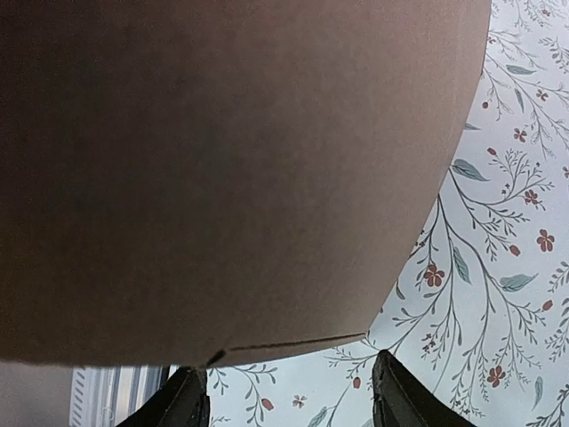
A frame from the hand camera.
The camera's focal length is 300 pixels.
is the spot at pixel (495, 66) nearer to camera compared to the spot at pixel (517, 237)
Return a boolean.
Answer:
False
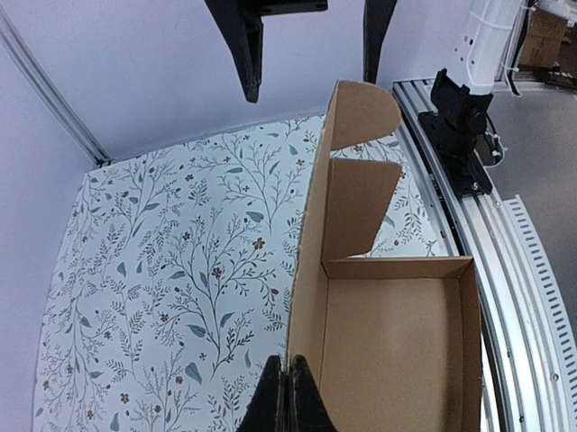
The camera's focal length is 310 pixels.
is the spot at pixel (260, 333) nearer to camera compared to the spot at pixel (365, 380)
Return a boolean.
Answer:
False
